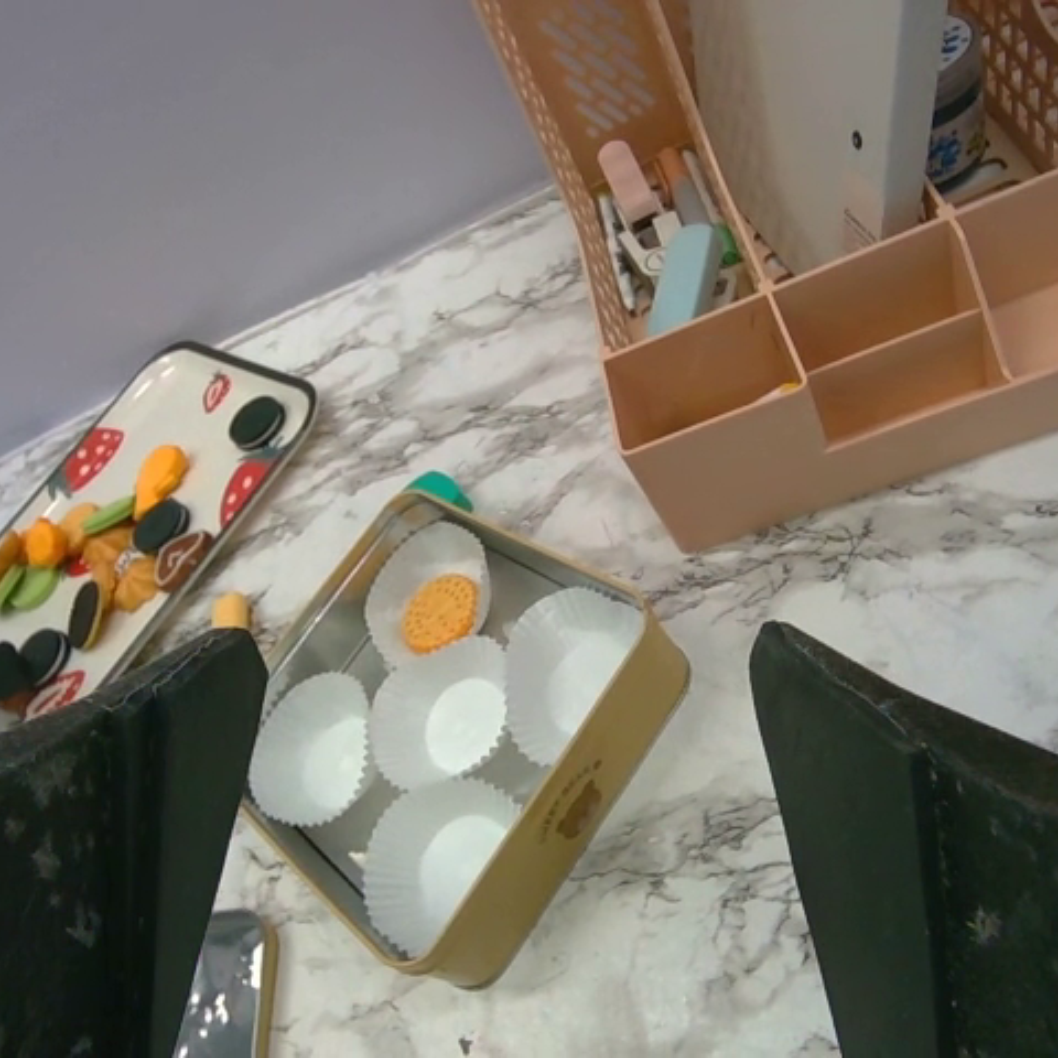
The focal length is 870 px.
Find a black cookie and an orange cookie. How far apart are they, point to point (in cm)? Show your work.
Black cookie: pixel (256, 419), depth ≈ 65.8 cm
Orange cookie: pixel (439, 616), depth ≈ 46.4 cm
Offset across the image ≈ 20.7 cm
Depth offset = 65.8 − 46.4 = 19.4 cm
Total distance = √(offset across the image² + depth offset²) = √(20.7² + 19.4²) = 28.4 cm
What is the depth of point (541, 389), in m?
0.556
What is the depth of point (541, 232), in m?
0.650
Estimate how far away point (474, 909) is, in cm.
33.6
